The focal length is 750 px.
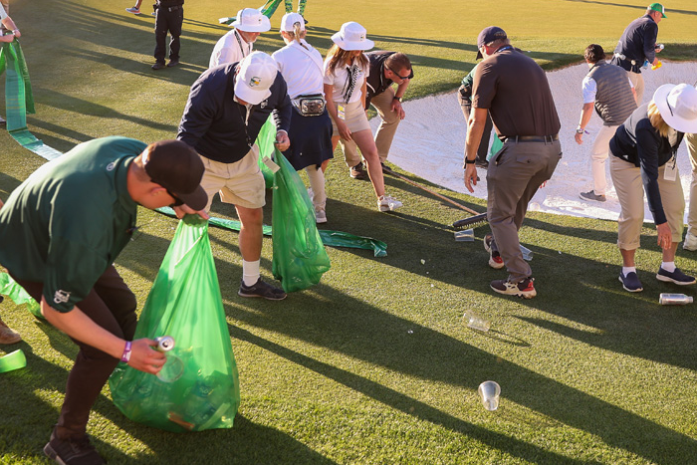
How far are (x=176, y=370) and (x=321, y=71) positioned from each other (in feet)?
12.7

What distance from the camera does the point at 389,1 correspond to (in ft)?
66.5

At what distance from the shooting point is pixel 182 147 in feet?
11.6

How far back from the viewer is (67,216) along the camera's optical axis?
141 inches

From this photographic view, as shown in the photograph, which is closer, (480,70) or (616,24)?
(480,70)

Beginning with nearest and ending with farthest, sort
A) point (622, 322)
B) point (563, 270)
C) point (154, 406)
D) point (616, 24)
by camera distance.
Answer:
point (154, 406), point (622, 322), point (563, 270), point (616, 24)

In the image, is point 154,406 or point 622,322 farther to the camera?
point 622,322

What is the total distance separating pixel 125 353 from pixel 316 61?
4248 millimetres

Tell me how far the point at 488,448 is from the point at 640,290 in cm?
273

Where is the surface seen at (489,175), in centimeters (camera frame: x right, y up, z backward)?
(122, 49, -638)

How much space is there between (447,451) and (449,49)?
1137cm

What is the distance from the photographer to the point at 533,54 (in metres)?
13.8

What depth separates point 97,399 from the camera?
16.0ft

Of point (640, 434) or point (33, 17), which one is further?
point (33, 17)

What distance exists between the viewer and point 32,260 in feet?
12.6

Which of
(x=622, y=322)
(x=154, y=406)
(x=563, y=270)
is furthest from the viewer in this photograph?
(x=563, y=270)

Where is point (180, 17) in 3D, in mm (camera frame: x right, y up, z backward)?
(-3010, 3912, -13880)

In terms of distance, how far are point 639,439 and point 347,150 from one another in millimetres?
5573

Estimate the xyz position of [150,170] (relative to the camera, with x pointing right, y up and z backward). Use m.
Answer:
(-0.88, 0.28, -3.50)

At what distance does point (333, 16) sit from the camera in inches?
705

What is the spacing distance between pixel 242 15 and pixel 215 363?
4458 millimetres

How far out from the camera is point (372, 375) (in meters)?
5.21

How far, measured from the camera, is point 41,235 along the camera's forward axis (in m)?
3.75
